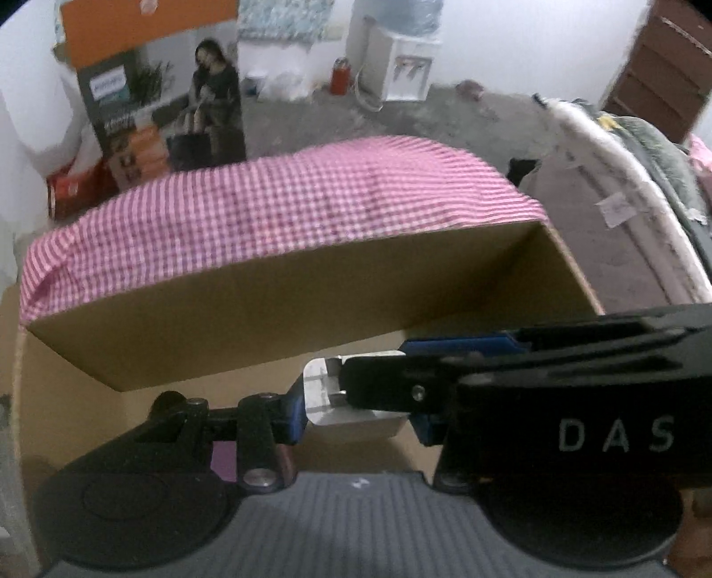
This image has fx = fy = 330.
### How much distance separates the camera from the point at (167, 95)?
The point at (167, 95) sits about 0.670 m away.

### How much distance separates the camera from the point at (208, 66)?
The point at (208, 66) sits about 0.660 m away.

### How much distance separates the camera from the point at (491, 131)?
The point at (491, 131) sits about 1.380 m away.

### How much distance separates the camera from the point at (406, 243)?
The point at (406, 243) sits about 0.170 m away.

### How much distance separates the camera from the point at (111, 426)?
The point at (111, 426) sits about 0.170 m away.

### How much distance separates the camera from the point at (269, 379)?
The point at (269, 379) sits about 0.230 m away.

